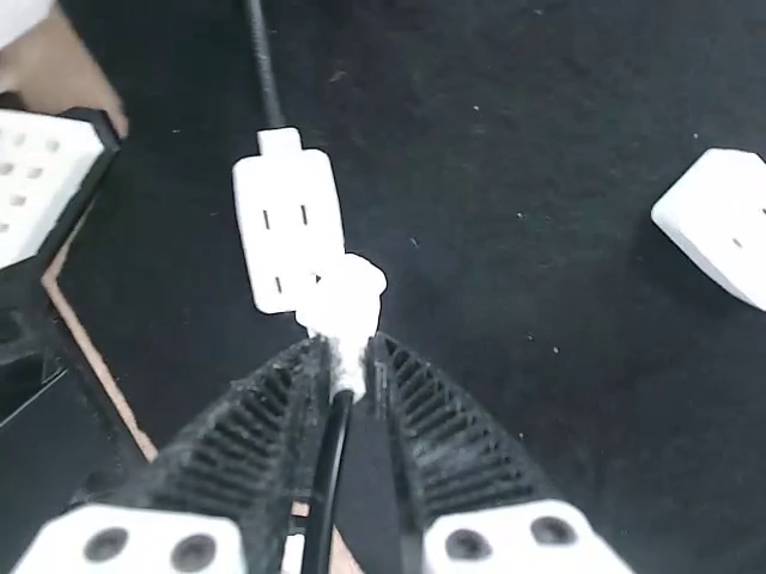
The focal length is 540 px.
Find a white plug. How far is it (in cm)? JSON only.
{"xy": [285, 194], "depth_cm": 16.2}
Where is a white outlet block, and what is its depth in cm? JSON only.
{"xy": [49, 154], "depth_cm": 16.2}
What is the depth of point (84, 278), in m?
0.186
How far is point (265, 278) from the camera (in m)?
0.168
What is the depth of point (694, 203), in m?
0.163
